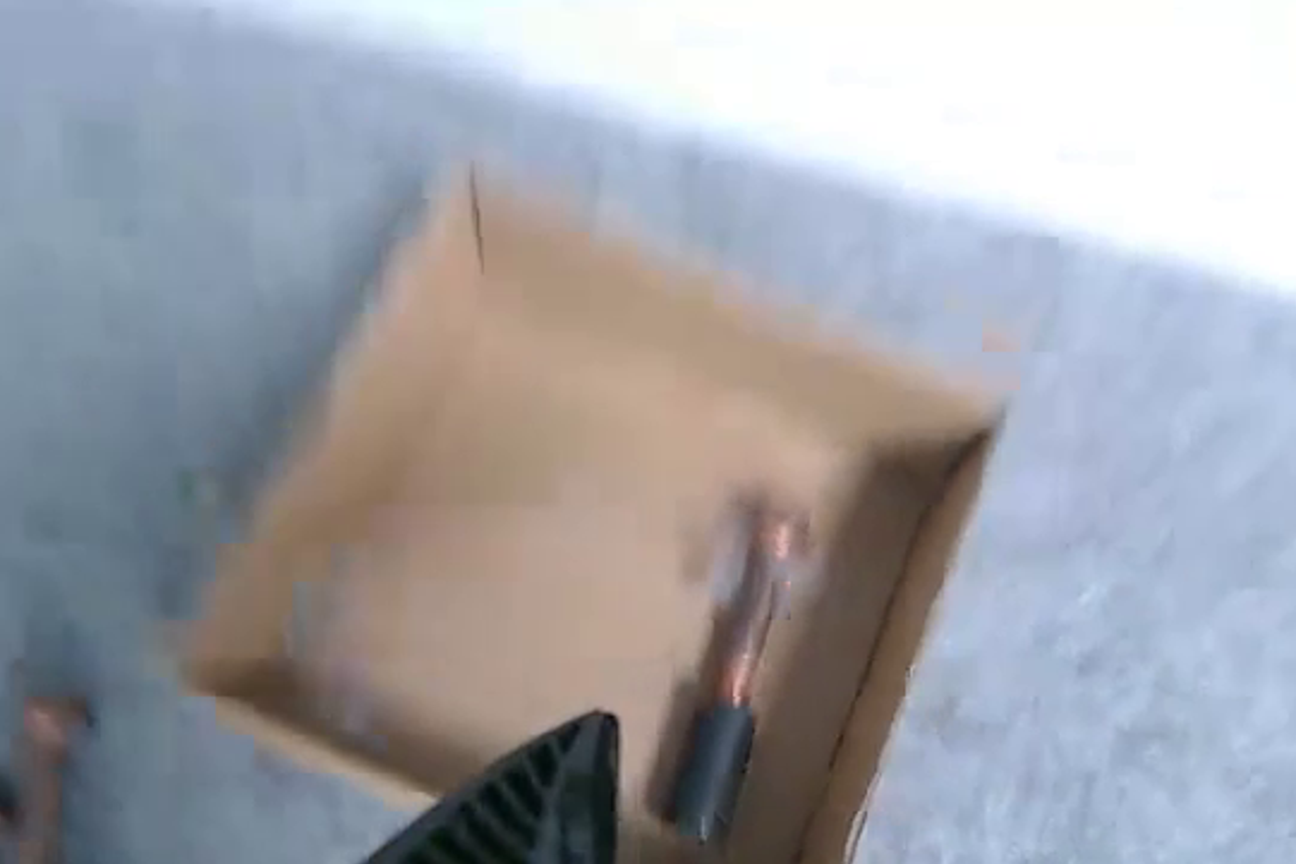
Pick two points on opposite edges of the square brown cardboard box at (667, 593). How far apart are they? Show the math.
Real size ≈ 16.0 cm
Endpoints: (300, 442), (902, 691)
Apparent size = √((902 − 300)² + (691 − 442)²) = 651 px
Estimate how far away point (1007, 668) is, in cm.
31.8
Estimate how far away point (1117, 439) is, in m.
0.346
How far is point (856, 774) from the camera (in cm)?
27.1
